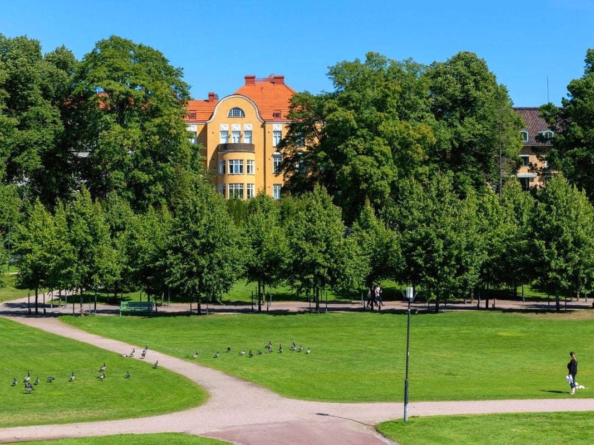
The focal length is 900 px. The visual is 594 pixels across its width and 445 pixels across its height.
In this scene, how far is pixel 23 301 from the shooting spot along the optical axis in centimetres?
7731

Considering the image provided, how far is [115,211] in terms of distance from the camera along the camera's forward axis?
3109 inches

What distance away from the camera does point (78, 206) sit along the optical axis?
71971 millimetres

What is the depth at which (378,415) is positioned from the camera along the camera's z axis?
3561 cm

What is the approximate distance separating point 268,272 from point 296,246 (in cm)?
412

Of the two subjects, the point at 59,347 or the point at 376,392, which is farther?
the point at 59,347

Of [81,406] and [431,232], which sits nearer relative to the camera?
[81,406]

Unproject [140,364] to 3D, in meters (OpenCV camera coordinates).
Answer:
(-8.32, 7.56, 47.61)

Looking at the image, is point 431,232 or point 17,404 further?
point 431,232

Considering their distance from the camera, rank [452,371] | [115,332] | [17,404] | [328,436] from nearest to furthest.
1. [328,436]
2. [17,404]
3. [452,371]
4. [115,332]

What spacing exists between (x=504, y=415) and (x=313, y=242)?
35.9m

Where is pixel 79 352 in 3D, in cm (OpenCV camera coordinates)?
(-1251, 747, 5143)

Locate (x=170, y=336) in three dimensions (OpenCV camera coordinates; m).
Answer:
(-8.38, 7.51, 59.11)

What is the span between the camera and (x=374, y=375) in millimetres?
44834

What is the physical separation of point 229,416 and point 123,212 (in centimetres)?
4635

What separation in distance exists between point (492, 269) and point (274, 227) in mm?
18258

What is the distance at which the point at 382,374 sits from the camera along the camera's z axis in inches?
1776

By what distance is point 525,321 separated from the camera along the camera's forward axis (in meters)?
64.8

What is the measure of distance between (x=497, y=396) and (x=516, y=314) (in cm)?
3037

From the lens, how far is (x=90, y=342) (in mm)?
55371

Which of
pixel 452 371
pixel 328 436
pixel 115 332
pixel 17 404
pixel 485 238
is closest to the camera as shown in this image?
pixel 328 436

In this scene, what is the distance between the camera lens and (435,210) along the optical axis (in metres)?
69.9

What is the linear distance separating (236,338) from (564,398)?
24.3 metres
